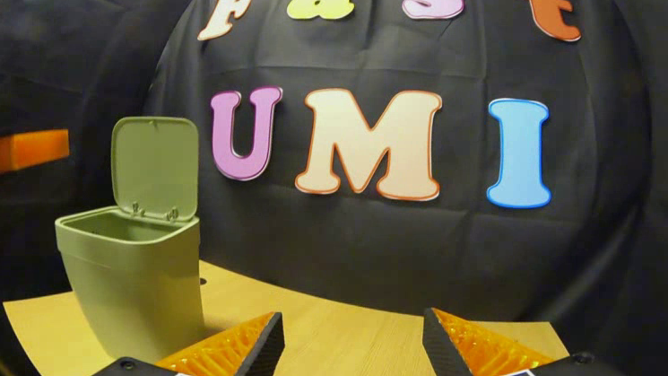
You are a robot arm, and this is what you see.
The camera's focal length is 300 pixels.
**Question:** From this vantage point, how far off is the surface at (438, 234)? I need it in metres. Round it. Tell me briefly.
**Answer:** Around 0.65 m.

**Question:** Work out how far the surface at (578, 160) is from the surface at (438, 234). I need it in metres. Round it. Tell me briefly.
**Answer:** Around 0.44 m, point to point.

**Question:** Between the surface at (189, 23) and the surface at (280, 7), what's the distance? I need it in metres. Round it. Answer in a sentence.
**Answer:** They're about 0.47 m apart.

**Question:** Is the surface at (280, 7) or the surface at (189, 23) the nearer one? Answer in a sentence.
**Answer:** The surface at (280, 7) is nearer.

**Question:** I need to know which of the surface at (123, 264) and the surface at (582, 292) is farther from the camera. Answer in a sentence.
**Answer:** The farther one is the surface at (582, 292).

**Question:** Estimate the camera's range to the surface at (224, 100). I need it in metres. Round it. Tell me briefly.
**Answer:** Estimated at 0.86 m.

